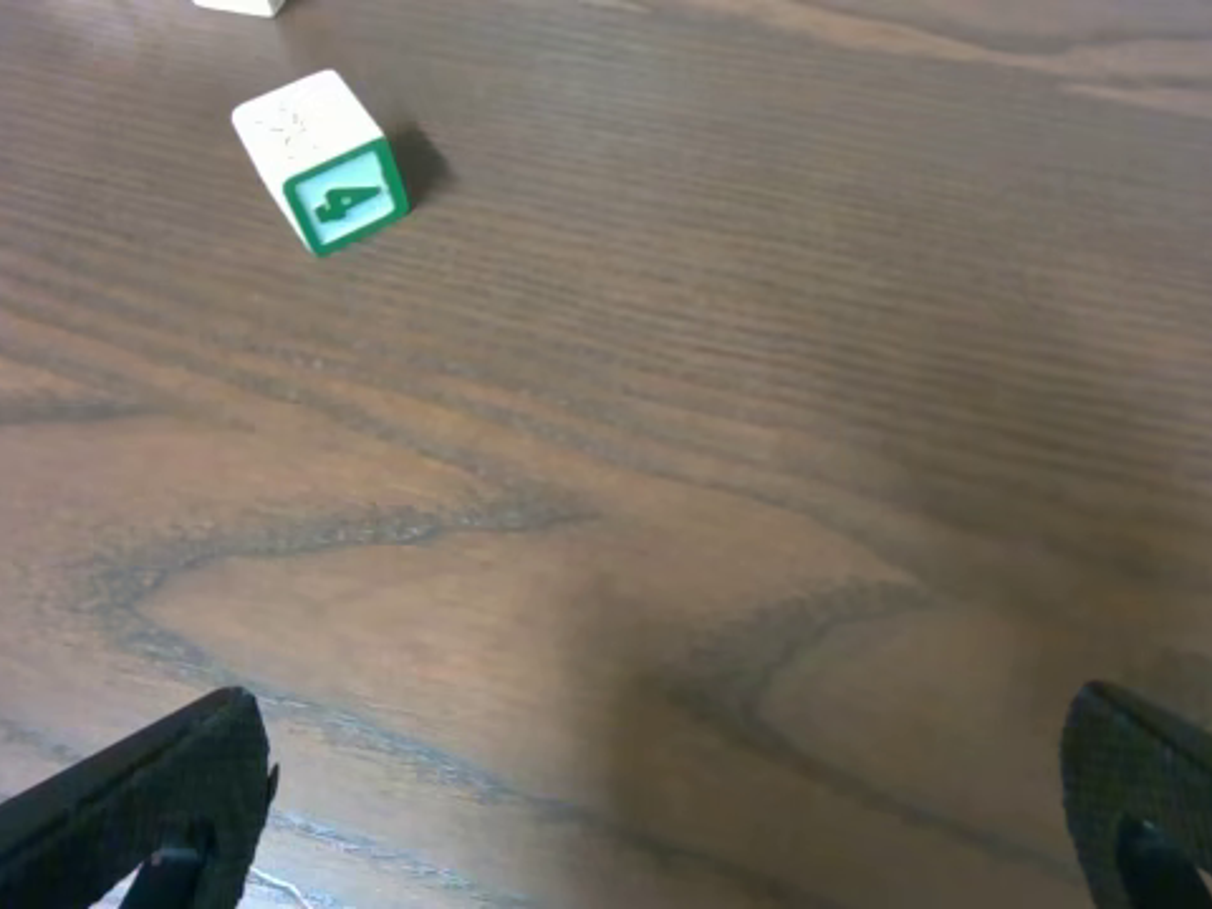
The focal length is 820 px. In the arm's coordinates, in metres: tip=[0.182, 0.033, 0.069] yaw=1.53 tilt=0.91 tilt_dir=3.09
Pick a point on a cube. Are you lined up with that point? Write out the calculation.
Cube: pixel (309, 130)
Spot straight below the gripper: (643, 807)
Error right in the picture: about -0.088 m
Error up in the picture: about 0.155 m
Picture right, in the arm's axes = (cos(yaw), sin(yaw)) = (cos(1.53), sin(1.53)) = (0.041, 0.999)
Picture up, in the arm's axes = (-sin(yaw), cos(yaw)) = (-0.999, 0.041)
Move = error right * picture right + error up * picture up = -0.088 * (0.041, 0.999) + 0.155 * (-0.999, 0.041) = (-0.158, -0.082) m
Goal = tip + move = (0.182, 0.033) + (-0.158, -0.082) = (0.024, -0.049) m
Distance to move = sqrt((-0.158)^2 + (-0.082)^2) = 0.178 m
Lined up (within 0.02 m)? 0.178 >= 0.02, so no
